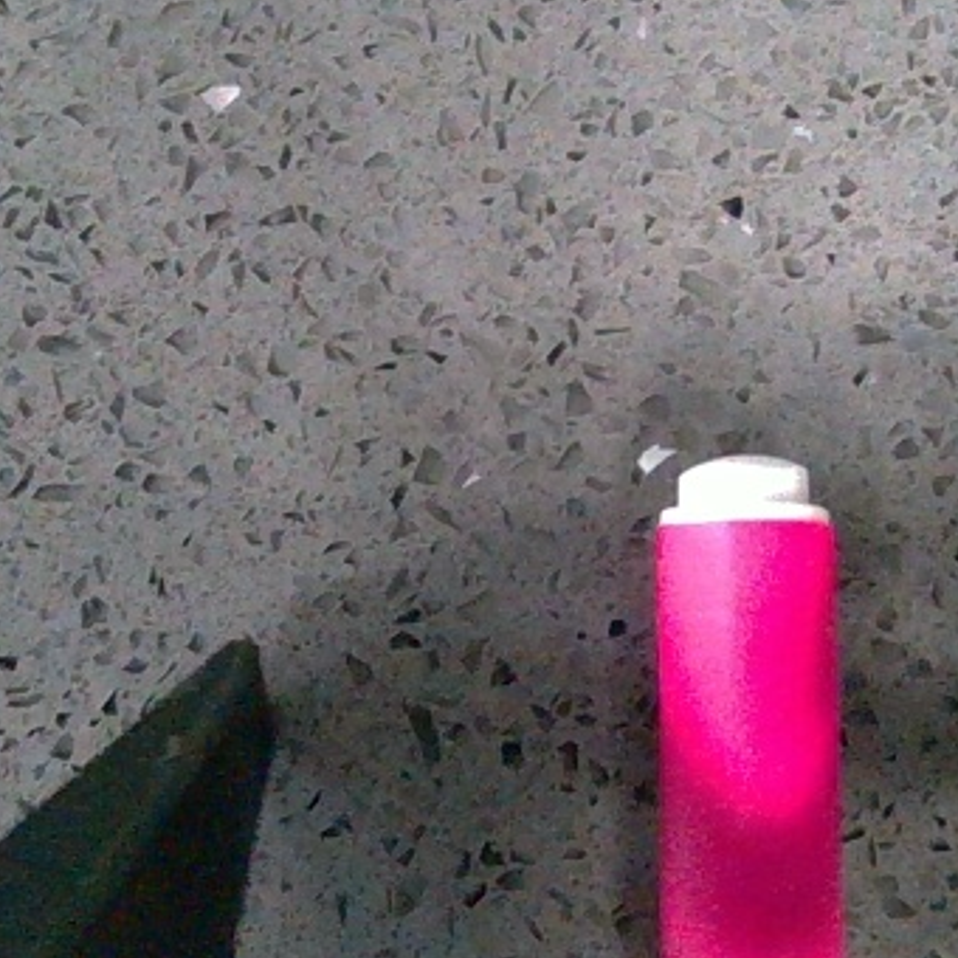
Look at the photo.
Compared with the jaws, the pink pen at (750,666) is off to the right.
